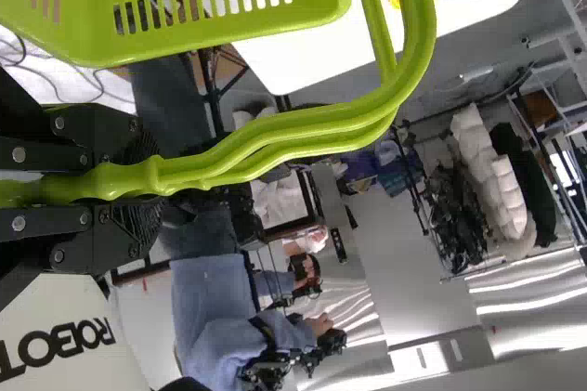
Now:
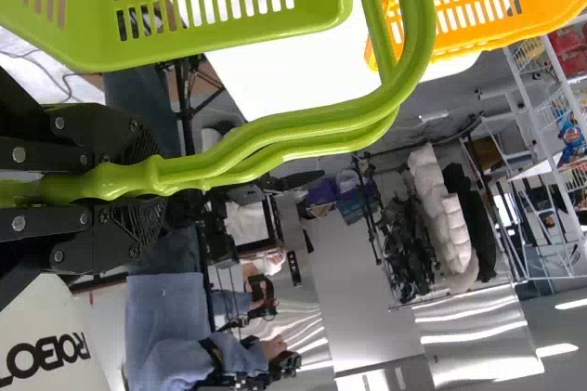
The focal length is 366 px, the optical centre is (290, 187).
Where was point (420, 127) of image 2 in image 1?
[462, 87]
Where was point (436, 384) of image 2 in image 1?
[496, 355]
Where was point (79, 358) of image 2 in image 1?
[101, 343]
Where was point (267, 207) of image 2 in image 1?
[304, 185]
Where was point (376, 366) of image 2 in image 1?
[430, 338]
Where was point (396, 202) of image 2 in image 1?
[440, 171]
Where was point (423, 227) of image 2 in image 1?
[472, 193]
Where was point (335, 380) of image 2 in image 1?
[389, 353]
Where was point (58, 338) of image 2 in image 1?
[76, 324]
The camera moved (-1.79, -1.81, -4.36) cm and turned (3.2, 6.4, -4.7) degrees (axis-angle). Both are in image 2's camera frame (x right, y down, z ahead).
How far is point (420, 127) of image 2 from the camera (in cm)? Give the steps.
Same point in image 1: (462, 87)
Lens distortion: small
Corrected for the turn = (462, 87) rotated by (-3.2, -6.4, 4.7) degrees = (419, 125)
Shift in y = 125 - 127 = -2 px, too small to triangulate
Depth by eye ≈ 336.6 cm
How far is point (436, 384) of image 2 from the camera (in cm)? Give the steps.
Same point in image 1: (496, 355)
Lens distortion: small
Corrected for the turn = (496, 355) rotated by (-3.2, -6.4, 4.7) degrees = (435, 385)
Shift in x = 435 - 436 = -1 px, too small to triangulate
Depth by eye ≈ 345.2 cm
